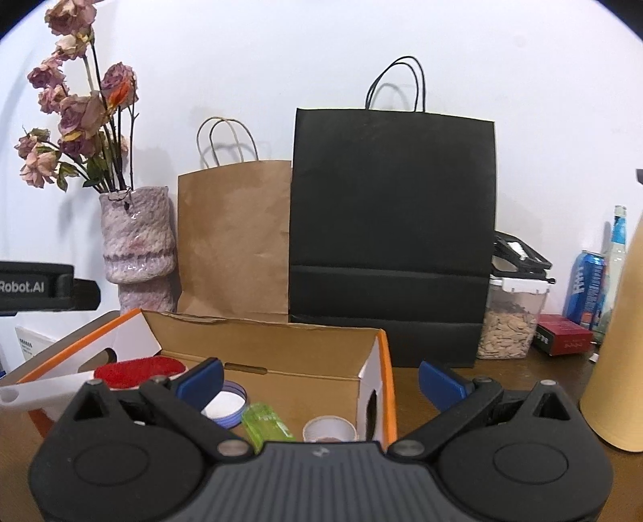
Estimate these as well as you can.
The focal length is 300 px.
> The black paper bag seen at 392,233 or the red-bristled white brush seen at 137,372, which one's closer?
The red-bristled white brush is the nearer one.
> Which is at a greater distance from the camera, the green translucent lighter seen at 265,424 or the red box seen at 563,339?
The red box is the more distant one.
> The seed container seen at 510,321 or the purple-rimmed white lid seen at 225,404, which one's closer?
The purple-rimmed white lid is closer.
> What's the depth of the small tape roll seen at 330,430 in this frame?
Depth: 23.5 centimeters.
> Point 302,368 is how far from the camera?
That's 35.2 centimeters.
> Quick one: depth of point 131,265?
The camera is 39.0 centimeters from point 131,265.
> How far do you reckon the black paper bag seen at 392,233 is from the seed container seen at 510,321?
Around 21.3 centimeters.
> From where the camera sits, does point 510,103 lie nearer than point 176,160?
yes
